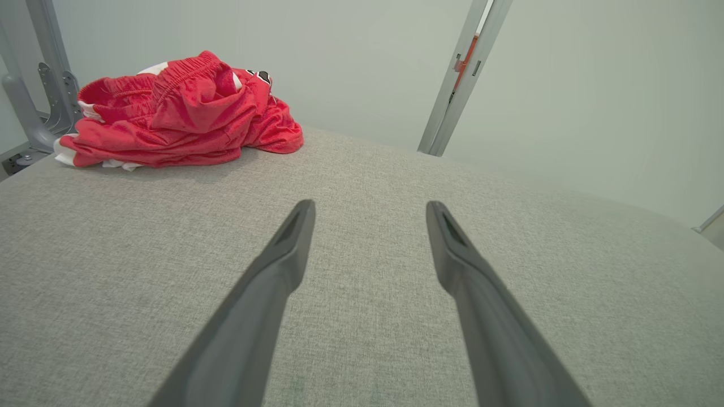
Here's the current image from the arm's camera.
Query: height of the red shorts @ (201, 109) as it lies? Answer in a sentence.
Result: As it sits, the red shorts @ (201, 109) is 10.0cm tall.
